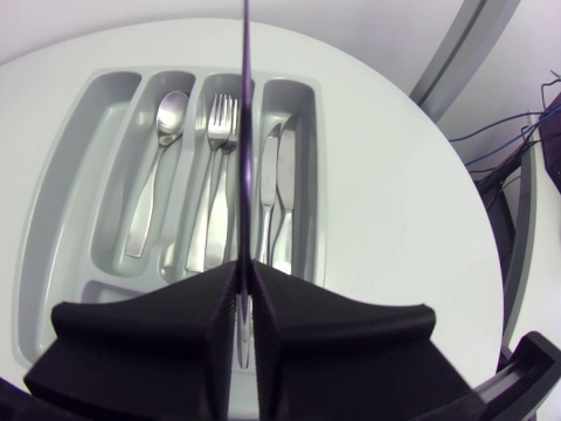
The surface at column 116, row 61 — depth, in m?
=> Approx. 0.327 metres.
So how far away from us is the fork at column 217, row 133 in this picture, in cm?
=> Approx. 27.7 centimetres.
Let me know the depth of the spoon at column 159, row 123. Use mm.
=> Approx. 269 millimetres.
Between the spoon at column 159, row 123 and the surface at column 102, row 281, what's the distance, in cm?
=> Approx. 18.6 centimetres.
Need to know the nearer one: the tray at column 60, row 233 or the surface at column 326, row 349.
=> The surface at column 326, row 349.
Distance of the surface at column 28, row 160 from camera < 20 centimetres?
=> No.
